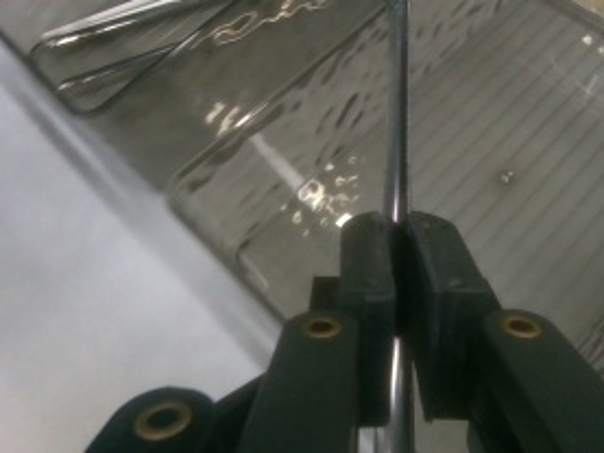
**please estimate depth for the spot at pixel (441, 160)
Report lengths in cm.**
24.5 cm

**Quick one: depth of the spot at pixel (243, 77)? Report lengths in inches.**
11.3 in

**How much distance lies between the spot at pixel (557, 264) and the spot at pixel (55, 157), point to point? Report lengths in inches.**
11.0 in

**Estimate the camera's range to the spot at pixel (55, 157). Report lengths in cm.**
28.8 cm

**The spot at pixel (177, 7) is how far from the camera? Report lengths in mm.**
313 mm

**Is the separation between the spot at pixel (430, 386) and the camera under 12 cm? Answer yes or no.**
yes

